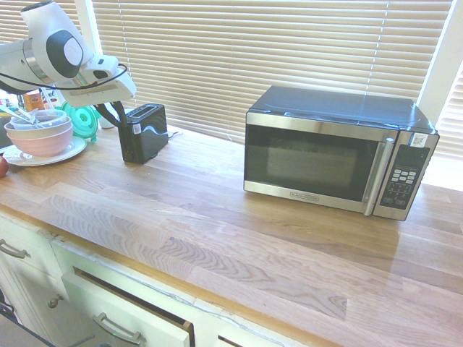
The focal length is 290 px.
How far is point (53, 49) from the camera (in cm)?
56.0
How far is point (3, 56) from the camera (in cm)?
56.5
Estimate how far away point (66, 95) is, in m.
0.767
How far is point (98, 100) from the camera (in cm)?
77.6
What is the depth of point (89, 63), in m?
0.685
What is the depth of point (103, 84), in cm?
73.6
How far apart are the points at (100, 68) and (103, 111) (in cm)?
15.8
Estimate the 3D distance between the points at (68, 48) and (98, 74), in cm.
10.8
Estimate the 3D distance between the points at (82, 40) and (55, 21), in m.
0.077
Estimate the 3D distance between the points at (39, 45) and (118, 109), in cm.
26.5
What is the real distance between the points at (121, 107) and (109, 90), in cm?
6.7
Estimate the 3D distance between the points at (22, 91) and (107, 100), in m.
0.195
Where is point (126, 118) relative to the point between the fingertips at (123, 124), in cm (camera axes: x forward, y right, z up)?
-3.3, 2.1, 1.3
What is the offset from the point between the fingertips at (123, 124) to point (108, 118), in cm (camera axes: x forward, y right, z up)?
-3.3, -2.9, 1.3
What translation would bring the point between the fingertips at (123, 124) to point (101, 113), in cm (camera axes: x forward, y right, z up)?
-4.5, -4.5, 2.3
